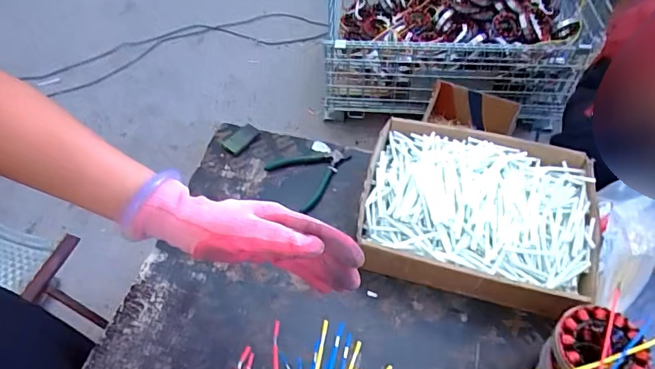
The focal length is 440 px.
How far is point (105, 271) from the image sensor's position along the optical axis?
1.283 meters

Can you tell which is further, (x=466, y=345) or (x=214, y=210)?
(x=466, y=345)

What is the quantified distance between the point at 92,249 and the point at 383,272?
102.1cm

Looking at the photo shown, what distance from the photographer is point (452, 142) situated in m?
0.690

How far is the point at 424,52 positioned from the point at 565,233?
83.6 centimetres

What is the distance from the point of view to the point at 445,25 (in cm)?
139.6

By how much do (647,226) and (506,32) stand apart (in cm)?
95.7

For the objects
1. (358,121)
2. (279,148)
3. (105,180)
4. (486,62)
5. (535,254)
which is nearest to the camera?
(105,180)

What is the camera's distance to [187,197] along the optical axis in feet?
1.208

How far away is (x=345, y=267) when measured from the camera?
37.5cm

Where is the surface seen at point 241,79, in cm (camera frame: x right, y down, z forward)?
(-35.7, -43.5, 184.7)

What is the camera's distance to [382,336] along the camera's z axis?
0.627m

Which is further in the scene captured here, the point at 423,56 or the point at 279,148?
the point at 423,56

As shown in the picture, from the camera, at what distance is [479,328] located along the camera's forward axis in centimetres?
62.2

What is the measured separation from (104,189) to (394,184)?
1.336 ft

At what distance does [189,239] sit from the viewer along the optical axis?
357mm

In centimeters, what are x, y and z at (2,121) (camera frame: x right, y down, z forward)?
(-24.9, -4.8, 34.1)

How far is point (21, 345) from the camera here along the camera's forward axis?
560mm

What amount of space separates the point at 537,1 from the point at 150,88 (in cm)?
149.1

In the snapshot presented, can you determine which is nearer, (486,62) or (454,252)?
(454,252)

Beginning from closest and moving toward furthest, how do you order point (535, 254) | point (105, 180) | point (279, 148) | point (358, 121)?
point (105, 180)
point (535, 254)
point (279, 148)
point (358, 121)

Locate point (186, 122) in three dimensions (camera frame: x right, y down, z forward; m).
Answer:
(-0.550, -0.241, 1.732)

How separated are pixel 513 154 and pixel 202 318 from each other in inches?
20.59
